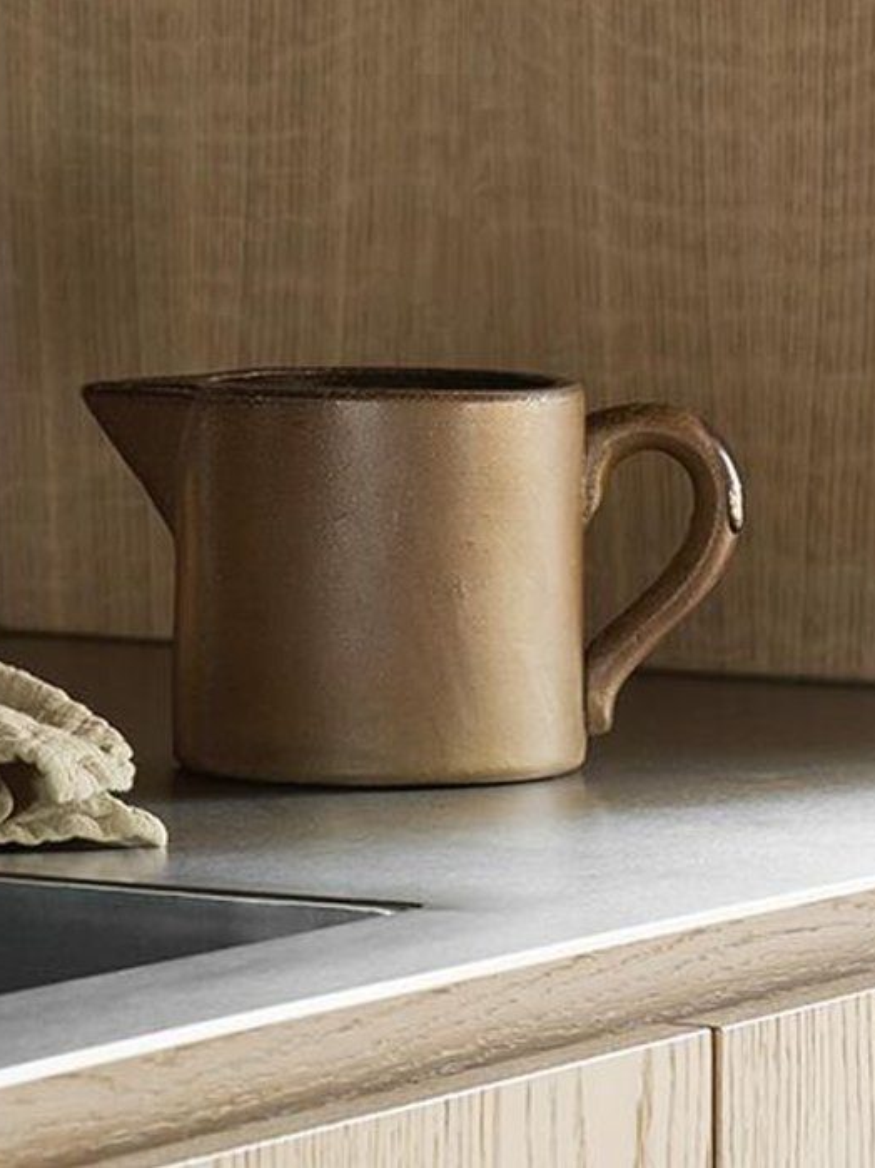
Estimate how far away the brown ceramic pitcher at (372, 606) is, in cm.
322.8
